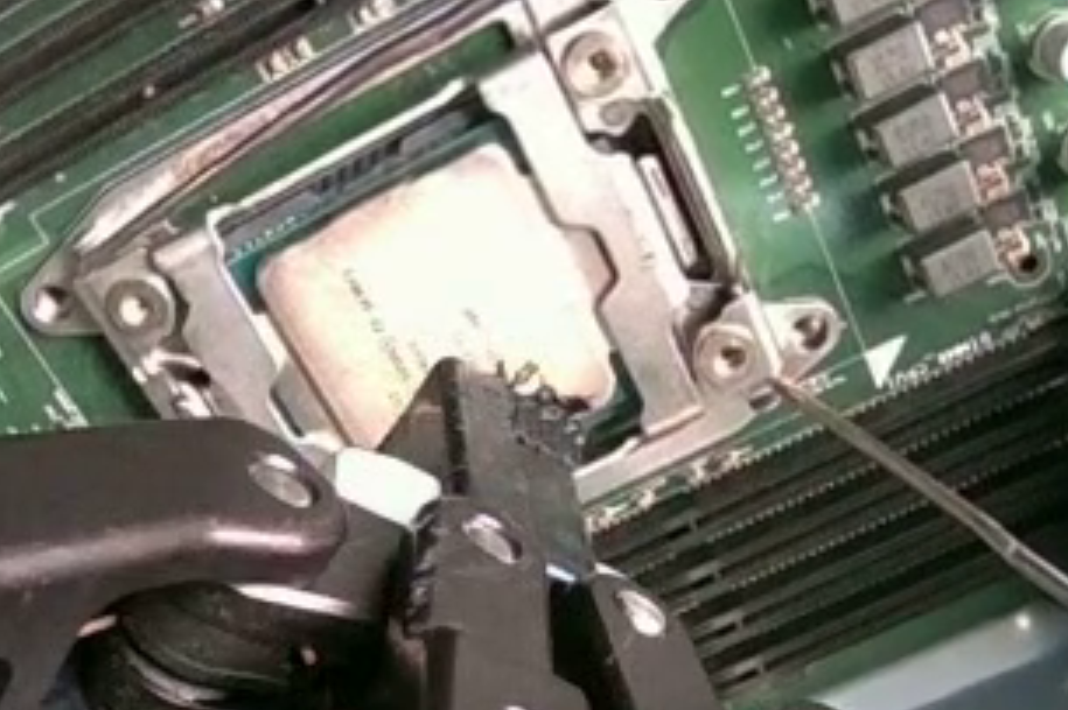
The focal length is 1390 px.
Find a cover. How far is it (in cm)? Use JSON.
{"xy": [649, 218], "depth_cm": 18.9}
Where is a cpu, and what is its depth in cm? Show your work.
Position in the image: (439, 292)
Edge pixels: (315, 388), (578, 256)
Apparent span = √((578 − 315)² + (388 − 256)²) = 294 px
Real span ≈ 4.1 cm
Depth = focal length × real span / apparent span = 1390 × 4.1 / 294 = 19.4 cm
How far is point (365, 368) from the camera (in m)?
0.197
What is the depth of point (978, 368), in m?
0.206
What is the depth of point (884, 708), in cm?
23.3
